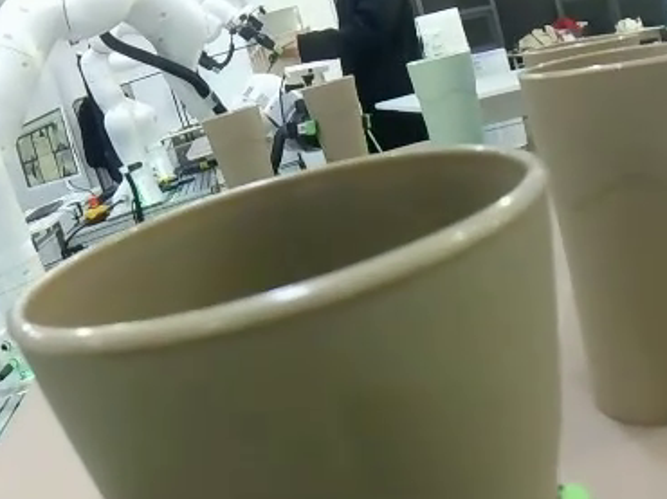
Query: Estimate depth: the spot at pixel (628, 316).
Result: 25.0 cm.
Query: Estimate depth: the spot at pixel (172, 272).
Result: 10.9 cm.
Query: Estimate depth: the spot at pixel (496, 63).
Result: 496.5 cm.
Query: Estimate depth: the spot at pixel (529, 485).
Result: 7.4 cm.
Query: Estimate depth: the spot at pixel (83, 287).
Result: 9.6 cm.
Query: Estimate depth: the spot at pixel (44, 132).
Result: 325.7 cm.
